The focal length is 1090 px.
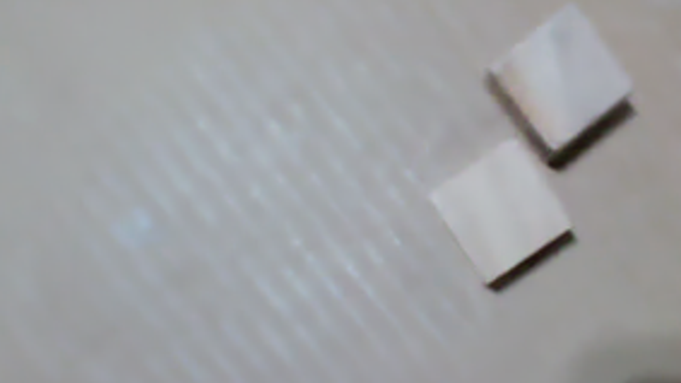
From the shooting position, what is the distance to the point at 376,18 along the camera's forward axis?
0.34 metres

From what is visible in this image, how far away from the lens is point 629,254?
12.62 inches

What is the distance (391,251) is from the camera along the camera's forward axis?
1.076 feet

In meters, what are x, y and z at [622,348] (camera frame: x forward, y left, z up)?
(0.318, -0.084, -0.047)

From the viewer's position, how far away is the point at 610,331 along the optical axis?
0.32 meters

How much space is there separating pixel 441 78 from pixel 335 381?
9.7 centimetres

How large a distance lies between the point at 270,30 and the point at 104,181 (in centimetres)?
6.7

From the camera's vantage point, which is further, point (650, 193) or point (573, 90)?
point (650, 193)

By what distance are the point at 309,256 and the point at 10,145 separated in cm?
9.3

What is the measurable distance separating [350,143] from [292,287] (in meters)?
0.05

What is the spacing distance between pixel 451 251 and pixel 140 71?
10.7 centimetres

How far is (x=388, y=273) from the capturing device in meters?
0.33

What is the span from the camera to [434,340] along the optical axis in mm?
324

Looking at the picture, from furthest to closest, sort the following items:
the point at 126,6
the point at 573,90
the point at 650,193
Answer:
the point at 126,6 > the point at 650,193 > the point at 573,90

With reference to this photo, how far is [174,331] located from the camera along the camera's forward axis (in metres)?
0.33

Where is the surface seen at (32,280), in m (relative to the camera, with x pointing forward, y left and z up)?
(0.337, 0.090, -0.027)

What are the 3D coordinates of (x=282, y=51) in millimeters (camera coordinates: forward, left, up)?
(338, 17, 42)

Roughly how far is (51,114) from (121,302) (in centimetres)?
5.9

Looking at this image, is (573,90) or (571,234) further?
(571,234)

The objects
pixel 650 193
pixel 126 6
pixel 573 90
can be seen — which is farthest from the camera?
pixel 126 6

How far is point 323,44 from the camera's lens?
0.34 meters

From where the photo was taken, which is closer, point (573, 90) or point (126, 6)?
point (573, 90)

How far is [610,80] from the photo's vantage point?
0.968 ft
